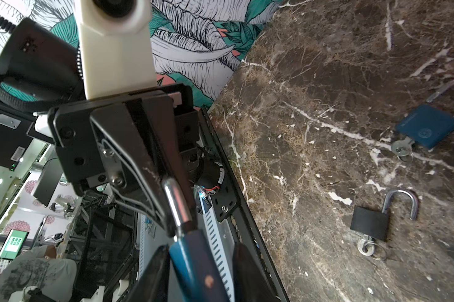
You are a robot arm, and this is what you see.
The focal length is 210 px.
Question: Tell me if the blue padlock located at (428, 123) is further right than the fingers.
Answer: yep

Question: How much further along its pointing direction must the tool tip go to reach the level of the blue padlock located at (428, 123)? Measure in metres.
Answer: 0.141

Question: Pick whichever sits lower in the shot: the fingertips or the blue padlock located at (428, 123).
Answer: the fingertips

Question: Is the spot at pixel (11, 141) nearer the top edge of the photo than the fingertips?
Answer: yep

